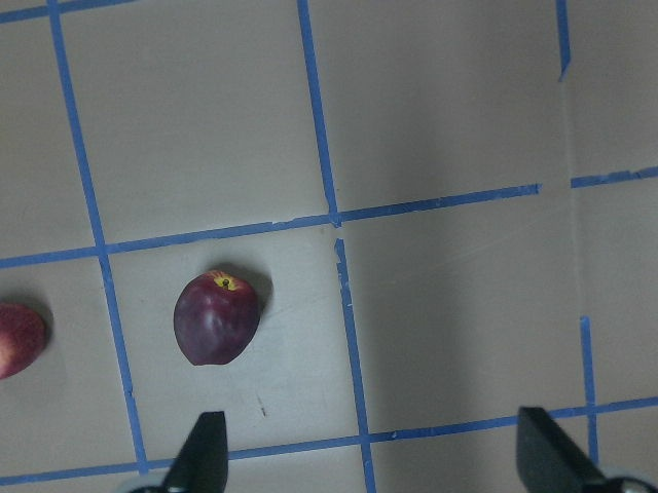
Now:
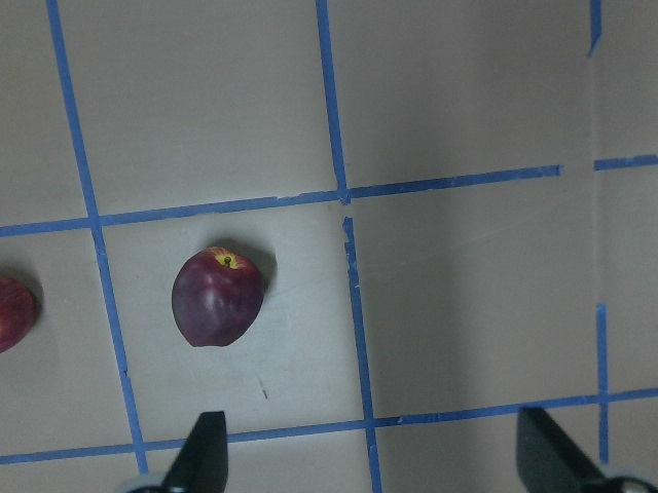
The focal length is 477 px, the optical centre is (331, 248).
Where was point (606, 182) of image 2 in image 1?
[582, 200]
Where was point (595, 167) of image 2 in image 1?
[572, 185]
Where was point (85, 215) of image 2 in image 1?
[93, 244]
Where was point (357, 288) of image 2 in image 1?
[350, 306]
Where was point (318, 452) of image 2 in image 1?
[316, 468]
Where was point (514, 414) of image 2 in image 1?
[505, 426]
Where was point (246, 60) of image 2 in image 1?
[240, 96]
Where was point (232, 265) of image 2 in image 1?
[230, 287]
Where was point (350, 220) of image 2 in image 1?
[341, 242]
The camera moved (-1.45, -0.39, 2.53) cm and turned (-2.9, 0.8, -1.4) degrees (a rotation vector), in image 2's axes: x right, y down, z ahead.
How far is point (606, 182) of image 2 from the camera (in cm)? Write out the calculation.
Same point in image 1: (582, 200)
Lens distortion: small
Corrected for the turn = (582, 200) rotated by (2.9, -0.8, 1.4) degrees = (576, 182)
Disparity in x = 576 − 606 = -30 px
Pixels from centre = 576 − 331 = 245 px
Depth = (focal length × move right − pixels from centre × move ahead) / disparity = (477 × (-1.45) − 245 × 2.53) / (-30) = (-691.65 − 619.85) / (-30) = -1311.5 / (-30) = 43.7 cm
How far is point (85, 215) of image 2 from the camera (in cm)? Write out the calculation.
Same point in image 1: (93, 244)
Lens distortion: small
Corrected for the turn = (93, 244) rotated by (2.9, -0.8, 1.4) degrees = (85, 214)
Disparity in y = 214 − 215 = -1 px, too small to triangulate
Depth by eye ≈ 45.2 cm
